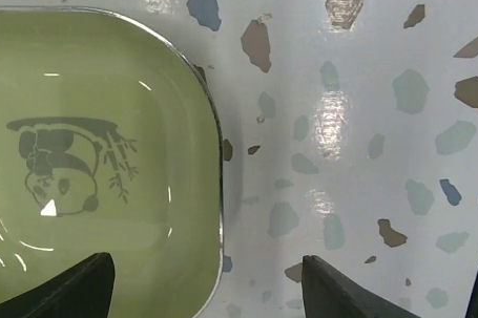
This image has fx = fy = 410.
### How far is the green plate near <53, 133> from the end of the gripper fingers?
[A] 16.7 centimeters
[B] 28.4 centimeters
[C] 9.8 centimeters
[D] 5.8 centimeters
[C] 9.8 centimeters

